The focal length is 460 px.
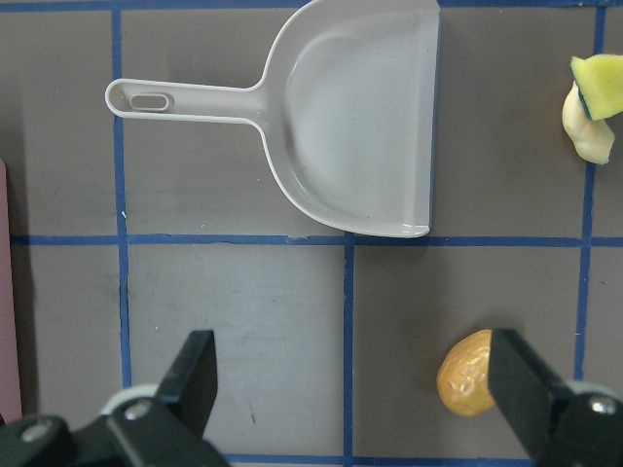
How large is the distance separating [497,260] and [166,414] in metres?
0.431

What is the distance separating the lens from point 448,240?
1.537ft

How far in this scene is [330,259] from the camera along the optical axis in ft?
1.560

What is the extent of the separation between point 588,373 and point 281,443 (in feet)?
1.090

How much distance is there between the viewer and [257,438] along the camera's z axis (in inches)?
19.45

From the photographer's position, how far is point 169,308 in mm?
487

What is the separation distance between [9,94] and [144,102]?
19.1cm

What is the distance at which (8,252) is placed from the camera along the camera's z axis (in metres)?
0.478

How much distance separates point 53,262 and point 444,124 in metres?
0.436

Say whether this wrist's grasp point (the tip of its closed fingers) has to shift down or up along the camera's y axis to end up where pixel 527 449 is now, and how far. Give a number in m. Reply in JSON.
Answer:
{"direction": "down", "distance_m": 0.018}

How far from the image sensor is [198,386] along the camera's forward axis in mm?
122

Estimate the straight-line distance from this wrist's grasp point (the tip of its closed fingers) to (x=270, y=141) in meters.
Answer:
0.307

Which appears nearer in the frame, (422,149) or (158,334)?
(422,149)

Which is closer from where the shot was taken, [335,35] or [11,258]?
[335,35]

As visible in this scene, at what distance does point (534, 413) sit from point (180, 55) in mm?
461

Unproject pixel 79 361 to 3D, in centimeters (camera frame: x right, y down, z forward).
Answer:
(-26.2, 14.2, 49.6)

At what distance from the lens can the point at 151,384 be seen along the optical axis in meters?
0.494

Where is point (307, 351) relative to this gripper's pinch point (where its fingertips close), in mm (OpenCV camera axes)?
(-25, 89, 325)

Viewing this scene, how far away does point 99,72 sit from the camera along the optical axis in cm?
46.9

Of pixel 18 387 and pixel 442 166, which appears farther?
pixel 18 387

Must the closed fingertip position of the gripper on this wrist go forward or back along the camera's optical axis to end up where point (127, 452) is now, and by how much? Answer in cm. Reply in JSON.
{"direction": "back", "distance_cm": 7.4}

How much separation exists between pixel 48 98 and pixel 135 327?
0.257 m

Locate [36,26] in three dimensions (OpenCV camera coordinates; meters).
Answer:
(-0.293, -0.212, 0.468)

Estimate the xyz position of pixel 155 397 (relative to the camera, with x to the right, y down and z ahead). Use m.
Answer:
(-0.037, 0.037, 0.102)

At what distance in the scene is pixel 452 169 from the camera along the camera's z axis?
462 millimetres
